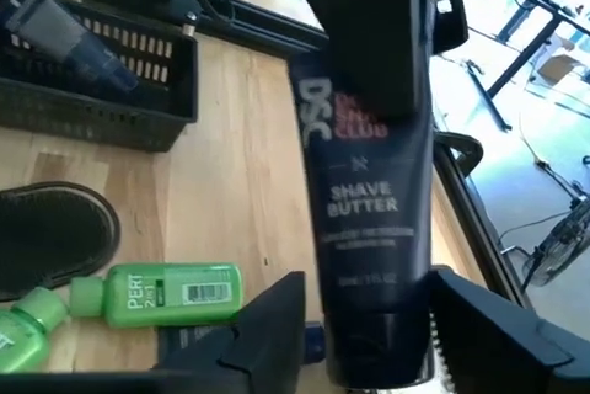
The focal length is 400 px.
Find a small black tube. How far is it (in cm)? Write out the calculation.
Pixel: (366, 153)
Edge pixels: (362, 106), (398, 387)
Size in the image = √((398 − 362)² + (387 − 106)²) = 283 px
True size ≈ 6.6 cm
Distance = focal length × true size ÷ size in the image = 400 × 6.6 ÷ 283 = 9.3 cm
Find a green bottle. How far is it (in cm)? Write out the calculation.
Pixel: (153, 294)
Edge pixels: (156, 264), (156, 325)
Size in the image = 325 − 264 = 61 px
True size ≈ 3.7 cm
Distance = focal length × true size ÷ size in the image = 400 × 3.7 ÷ 61 = 24.3 cm
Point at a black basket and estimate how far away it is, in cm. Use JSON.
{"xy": [16, 91], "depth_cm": 25.1}
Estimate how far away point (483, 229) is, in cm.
45.4
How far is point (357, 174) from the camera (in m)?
0.093
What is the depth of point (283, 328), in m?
0.077
